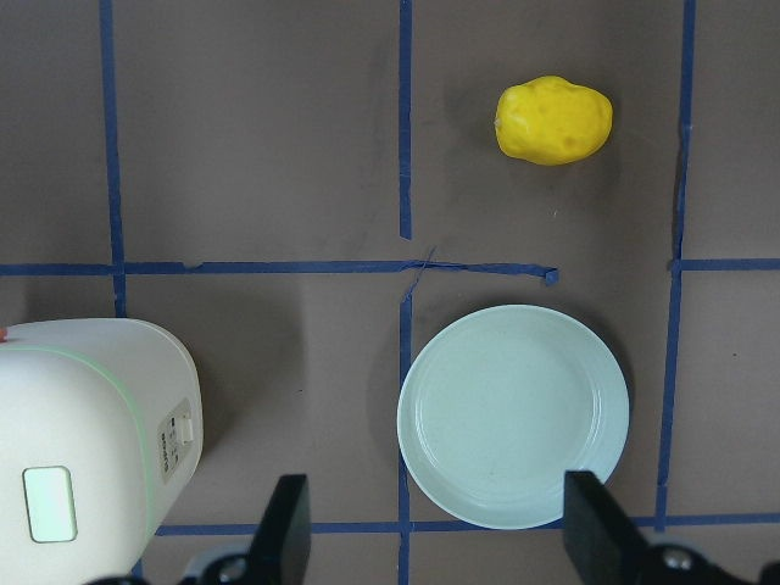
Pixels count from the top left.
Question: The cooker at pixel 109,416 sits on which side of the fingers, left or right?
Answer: left

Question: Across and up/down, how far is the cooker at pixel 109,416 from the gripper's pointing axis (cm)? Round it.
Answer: 18 centimetres left, 3 centimetres down

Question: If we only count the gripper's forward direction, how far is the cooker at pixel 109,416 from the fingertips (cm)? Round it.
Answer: 17 centimetres

